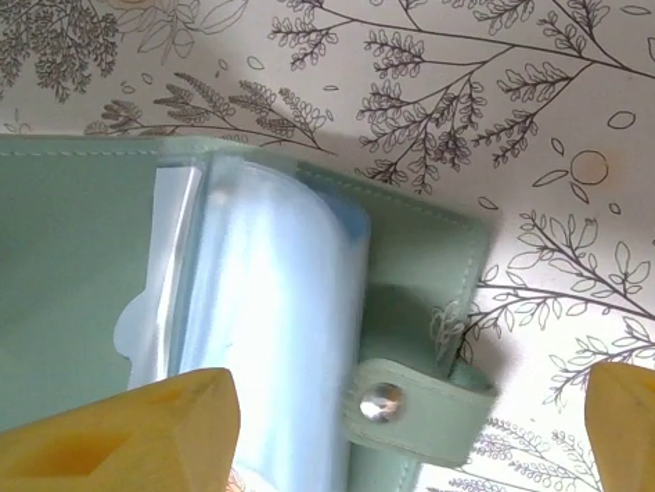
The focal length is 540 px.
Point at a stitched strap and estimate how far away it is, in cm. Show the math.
Location: (443, 413)
Edges: (354, 386), (483, 423)
Span in pixels = √((483 - 354)² + (423 - 386)²) = 134 px
Physical span ≈ 3.5 cm
Distance from the camera = focal length · physical span / span in pixels = 540 · 3.5 / 134 = 14.1 cm
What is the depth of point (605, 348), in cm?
13.6
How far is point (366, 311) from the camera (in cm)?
15.6
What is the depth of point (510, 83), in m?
0.142
